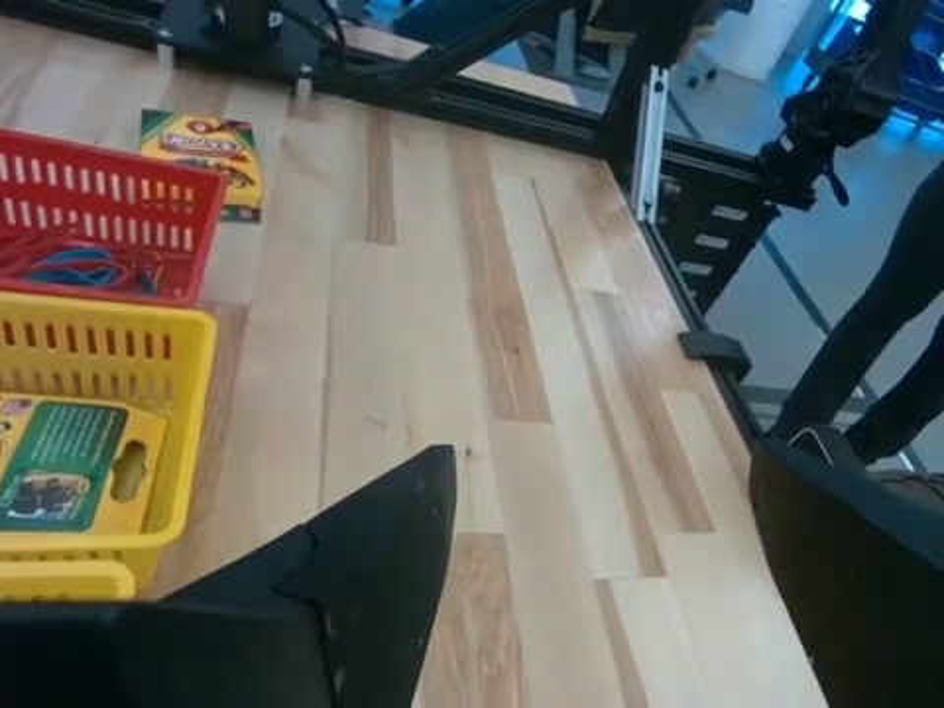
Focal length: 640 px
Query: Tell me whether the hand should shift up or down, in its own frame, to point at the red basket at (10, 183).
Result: Move the gripper up.
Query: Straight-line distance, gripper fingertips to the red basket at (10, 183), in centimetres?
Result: 38.2 cm, roughly.
